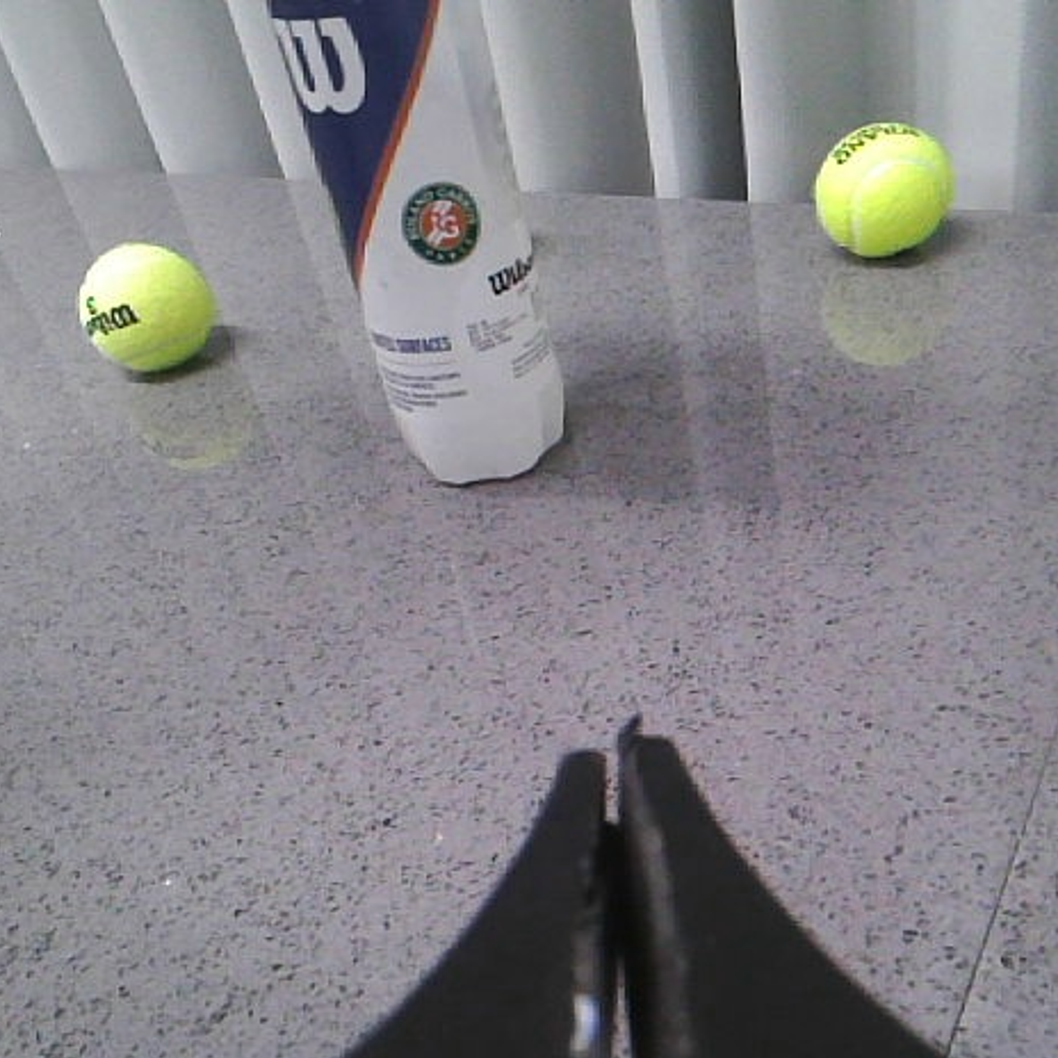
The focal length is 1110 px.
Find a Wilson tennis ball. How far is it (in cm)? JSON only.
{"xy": [147, 306], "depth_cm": 57.7}
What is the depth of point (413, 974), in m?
0.278
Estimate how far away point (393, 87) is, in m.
0.357
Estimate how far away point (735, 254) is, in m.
0.625
